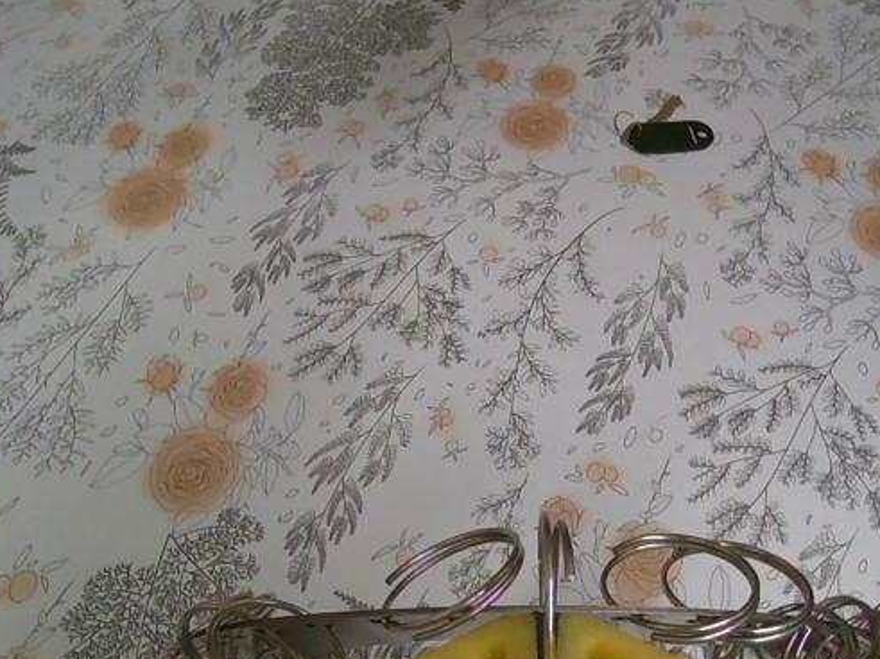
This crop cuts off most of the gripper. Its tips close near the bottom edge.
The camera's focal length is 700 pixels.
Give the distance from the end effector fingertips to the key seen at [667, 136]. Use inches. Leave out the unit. 14.1
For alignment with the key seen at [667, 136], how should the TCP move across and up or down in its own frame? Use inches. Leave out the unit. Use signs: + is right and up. (2.9, 1.3)
